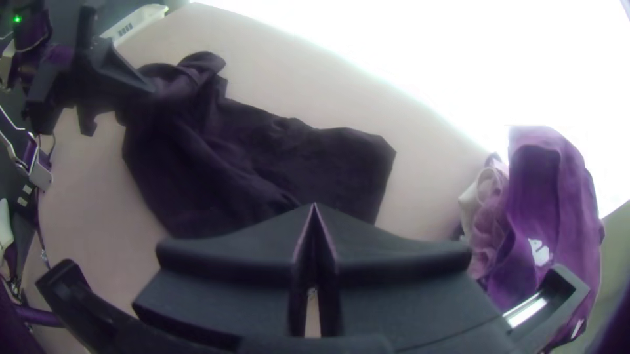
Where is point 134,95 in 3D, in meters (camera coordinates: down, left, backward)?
(-0.054, 0.178, -0.164)

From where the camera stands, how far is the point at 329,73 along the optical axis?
39.3 centimetres

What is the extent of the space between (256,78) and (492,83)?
1.559ft

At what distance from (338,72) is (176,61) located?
35.0cm

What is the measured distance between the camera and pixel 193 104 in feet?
0.97

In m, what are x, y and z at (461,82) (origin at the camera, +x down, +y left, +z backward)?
(-0.149, -0.317, -0.402)

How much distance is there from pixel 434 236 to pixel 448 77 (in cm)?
34.5

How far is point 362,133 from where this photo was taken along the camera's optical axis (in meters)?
0.29

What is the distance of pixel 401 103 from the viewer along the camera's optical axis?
1.208ft

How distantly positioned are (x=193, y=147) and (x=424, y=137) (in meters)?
0.34

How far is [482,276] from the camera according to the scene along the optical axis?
155mm

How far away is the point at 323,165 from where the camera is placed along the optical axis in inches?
10.95

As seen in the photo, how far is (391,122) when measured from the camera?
0.34 meters

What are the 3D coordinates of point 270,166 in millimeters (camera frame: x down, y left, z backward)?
(19, 54, -268)

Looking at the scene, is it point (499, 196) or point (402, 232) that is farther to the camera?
point (402, 232)

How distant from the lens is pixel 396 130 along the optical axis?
0.34 m

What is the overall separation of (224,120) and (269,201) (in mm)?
158

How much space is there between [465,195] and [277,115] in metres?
0.28

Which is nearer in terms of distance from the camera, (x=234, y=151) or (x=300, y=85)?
(x=234, y=151)

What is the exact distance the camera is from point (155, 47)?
0.43m

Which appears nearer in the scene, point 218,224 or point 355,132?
point 218,224

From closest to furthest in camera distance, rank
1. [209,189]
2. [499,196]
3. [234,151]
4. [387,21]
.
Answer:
1. [499,196]
2. [209,189]
3. [234,151]
4. [387,21]

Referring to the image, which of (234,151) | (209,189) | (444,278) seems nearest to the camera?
(444,278)
